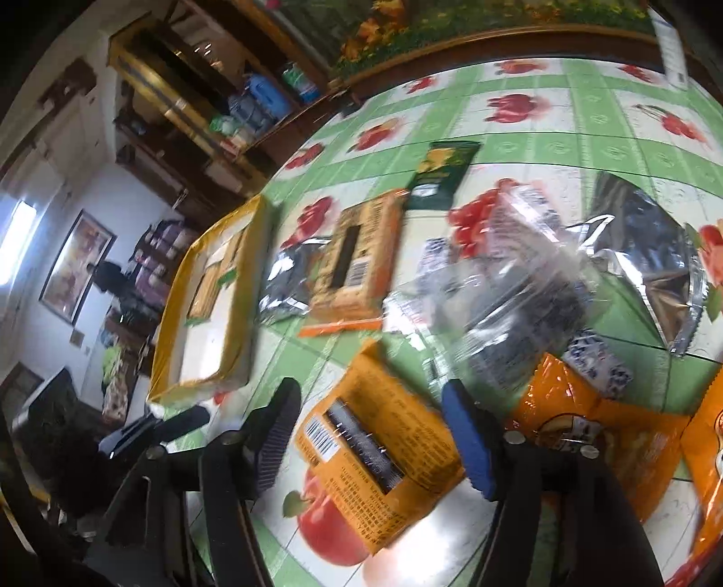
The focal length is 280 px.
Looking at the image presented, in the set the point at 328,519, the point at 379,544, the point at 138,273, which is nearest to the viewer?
the point at 379,544

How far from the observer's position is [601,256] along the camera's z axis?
4.04 inches

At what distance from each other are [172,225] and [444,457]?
3684 mm

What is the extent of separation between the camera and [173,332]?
34.3 centimetres

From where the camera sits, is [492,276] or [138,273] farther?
[138,273]

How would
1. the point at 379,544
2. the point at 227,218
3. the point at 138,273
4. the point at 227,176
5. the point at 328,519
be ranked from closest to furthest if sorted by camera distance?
the point at 379,544, the point at 328,519, the point at 227,218, the point at 138,273, the point at 227,176

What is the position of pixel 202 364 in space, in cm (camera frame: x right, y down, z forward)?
(-20.5, 6.6, 29.6)

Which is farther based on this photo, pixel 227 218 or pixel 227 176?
pixel 227 176

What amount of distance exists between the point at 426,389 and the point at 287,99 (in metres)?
1.742

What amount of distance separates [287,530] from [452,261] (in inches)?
8.14

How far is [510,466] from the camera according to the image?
6.2 cm

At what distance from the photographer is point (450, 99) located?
0.987 ft

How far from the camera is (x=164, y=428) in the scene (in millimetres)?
164

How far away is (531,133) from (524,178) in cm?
7.5

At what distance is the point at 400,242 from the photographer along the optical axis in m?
0.206

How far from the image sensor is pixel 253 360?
24.1cm

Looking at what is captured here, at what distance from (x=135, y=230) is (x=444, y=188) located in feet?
16.131

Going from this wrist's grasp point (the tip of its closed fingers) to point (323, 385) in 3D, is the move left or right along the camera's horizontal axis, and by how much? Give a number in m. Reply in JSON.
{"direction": "left", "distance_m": 0.031}

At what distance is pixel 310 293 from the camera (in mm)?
210

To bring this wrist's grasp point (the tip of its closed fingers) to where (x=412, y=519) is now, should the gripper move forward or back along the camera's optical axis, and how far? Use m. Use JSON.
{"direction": "back", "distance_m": 0.034}

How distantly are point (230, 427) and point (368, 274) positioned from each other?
0.184 m

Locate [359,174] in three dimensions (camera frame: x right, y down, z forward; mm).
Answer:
(-11, -164, 306)

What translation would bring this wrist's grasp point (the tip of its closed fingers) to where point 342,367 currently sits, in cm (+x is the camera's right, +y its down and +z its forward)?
(-1.8, 0.0, 5.1)

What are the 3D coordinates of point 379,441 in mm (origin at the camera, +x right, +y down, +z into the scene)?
(5, 60, 119)

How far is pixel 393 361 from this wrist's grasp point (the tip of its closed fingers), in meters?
0.035

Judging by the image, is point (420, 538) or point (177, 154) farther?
point (177, 154)

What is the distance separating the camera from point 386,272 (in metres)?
0.185
